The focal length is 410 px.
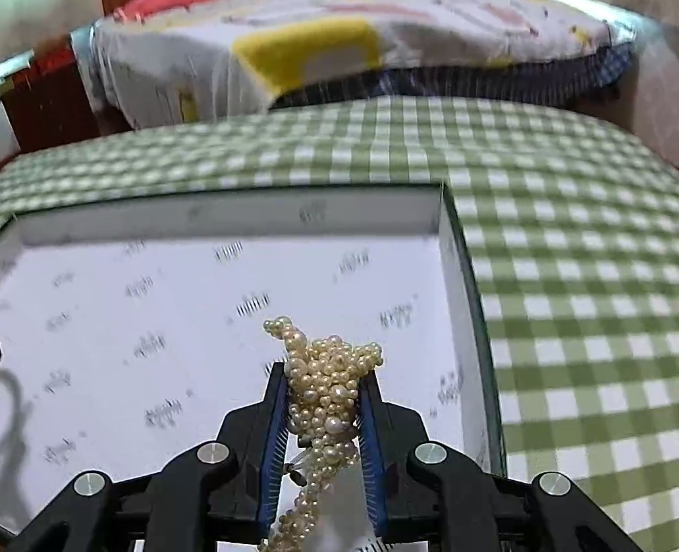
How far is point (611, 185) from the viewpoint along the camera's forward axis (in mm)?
274

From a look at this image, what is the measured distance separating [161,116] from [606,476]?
99.8cm

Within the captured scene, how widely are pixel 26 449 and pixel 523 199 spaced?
338 mm

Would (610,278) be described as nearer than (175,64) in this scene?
Yes

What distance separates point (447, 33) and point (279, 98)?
14.05 inches

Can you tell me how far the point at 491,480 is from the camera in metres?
0.070

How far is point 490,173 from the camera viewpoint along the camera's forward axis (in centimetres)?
27.9

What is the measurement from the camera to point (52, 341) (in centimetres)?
19.6

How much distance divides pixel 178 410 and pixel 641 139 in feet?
5.672

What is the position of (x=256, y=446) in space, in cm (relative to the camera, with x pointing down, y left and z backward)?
(3.7, 1.8, -8.1)

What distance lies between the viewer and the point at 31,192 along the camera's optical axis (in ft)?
1.144

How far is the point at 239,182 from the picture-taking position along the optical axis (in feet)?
0.981

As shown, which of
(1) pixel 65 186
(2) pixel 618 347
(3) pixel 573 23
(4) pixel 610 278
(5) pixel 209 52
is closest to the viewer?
(2) pixel 618 347

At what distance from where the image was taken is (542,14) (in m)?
0.890

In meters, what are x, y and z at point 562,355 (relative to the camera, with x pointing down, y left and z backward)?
(0.038, -0.109, -0.174)

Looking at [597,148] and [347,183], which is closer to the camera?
[347,183]

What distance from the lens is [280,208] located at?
0.238m
